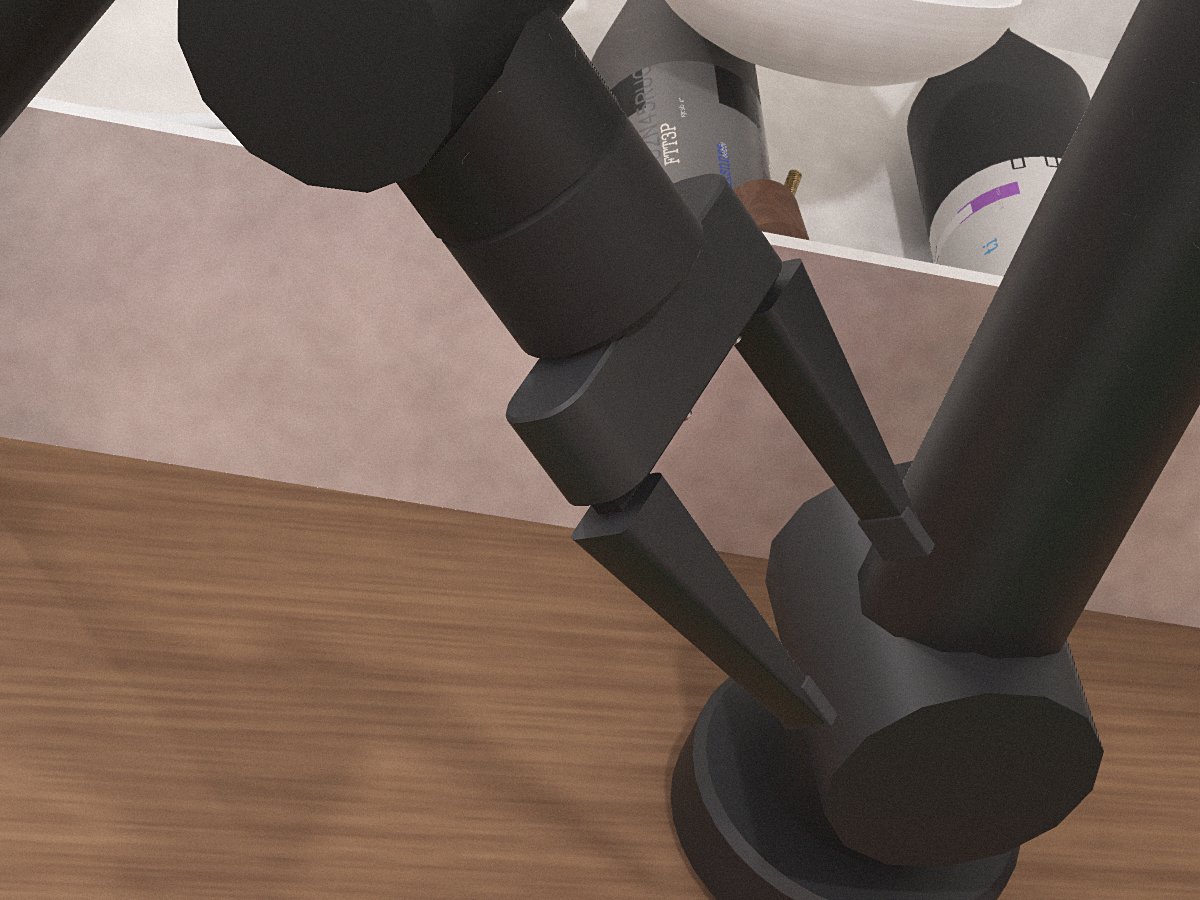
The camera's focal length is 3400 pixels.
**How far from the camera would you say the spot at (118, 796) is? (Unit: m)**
1.24 m

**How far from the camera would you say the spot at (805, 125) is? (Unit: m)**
1.64 m

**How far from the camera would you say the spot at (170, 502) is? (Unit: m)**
1.35 m

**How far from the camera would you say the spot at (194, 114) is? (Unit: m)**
1.37 m

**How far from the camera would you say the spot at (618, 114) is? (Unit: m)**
0.98 m

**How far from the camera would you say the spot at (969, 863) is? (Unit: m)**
1.30 m

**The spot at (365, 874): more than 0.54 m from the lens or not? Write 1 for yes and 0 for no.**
1

